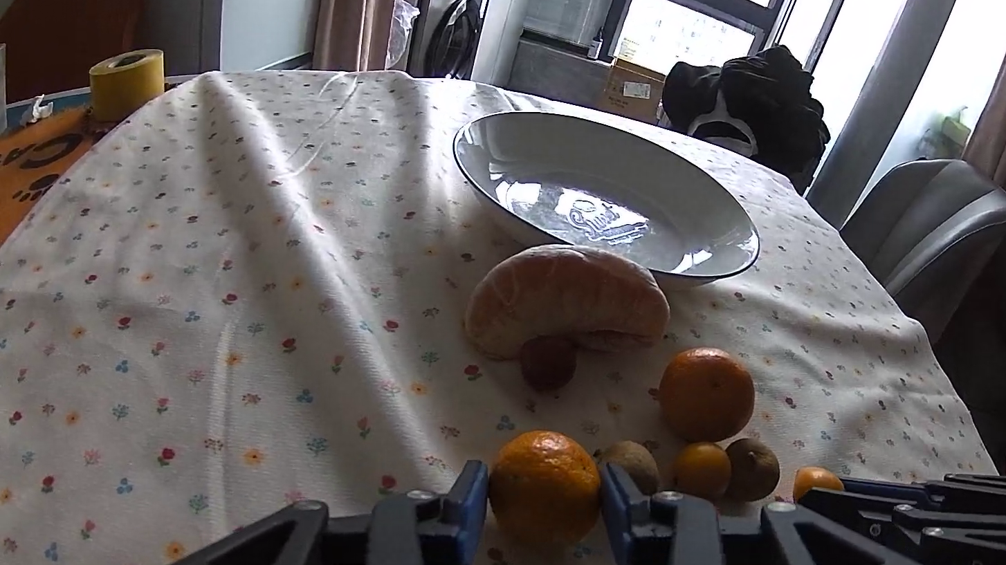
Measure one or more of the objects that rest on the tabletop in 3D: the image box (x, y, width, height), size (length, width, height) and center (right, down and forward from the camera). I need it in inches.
brown round nut: [726, 438, 54, 64], [1.0, 0.8, 0.9], [4.1, 3.2, 7.5] in
brown round nut: [520, 336, 56, 55], [0.9, 0.7, 0.8], [0.7, 1.5, 8.7] in

